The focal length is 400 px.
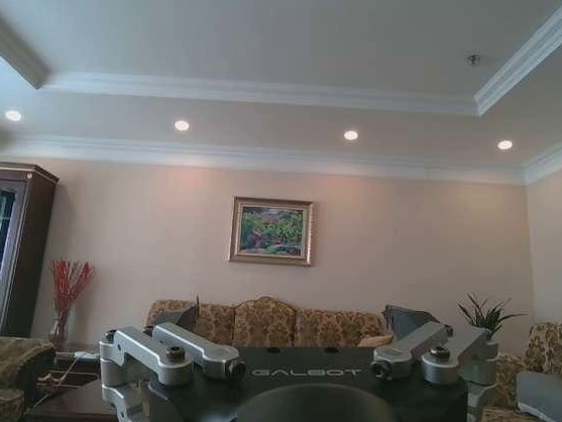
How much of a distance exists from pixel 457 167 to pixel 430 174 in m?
0.300

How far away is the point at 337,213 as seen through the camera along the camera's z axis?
152.72 inches

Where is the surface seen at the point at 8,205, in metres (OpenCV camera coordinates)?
(-2.393, -0.049, 3.387)

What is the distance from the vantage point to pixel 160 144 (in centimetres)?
396.9

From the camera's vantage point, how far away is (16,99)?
3.224 m

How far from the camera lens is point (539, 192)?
150.10 inches

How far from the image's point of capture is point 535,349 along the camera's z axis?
2.463m

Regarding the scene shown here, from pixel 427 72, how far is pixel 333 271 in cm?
188.9

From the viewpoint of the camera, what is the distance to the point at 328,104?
120.13 inches

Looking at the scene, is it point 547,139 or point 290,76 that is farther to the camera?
point 547,139

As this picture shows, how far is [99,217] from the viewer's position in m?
3.774

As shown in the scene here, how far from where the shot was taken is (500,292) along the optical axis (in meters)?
3.737

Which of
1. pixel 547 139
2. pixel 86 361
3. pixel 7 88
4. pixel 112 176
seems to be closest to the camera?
pixel 86 361

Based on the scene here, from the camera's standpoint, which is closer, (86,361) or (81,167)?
(86,361)

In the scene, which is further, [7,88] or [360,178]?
[360,178]

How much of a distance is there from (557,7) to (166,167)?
10.610 feet

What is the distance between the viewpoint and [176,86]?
9.907 feet

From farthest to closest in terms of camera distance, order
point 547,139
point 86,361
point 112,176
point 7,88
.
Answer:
point 112,176 → point 547,139 → point 7,88 → point 86,361

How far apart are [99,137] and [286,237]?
2.118m

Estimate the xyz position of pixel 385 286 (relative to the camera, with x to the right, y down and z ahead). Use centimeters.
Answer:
(99.1, 71.3, 372.2)

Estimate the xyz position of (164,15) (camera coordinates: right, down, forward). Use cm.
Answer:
(-69.2, -116.6, 235.5)

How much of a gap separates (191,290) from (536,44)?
10.497 feet

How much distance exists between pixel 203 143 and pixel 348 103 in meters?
1.584
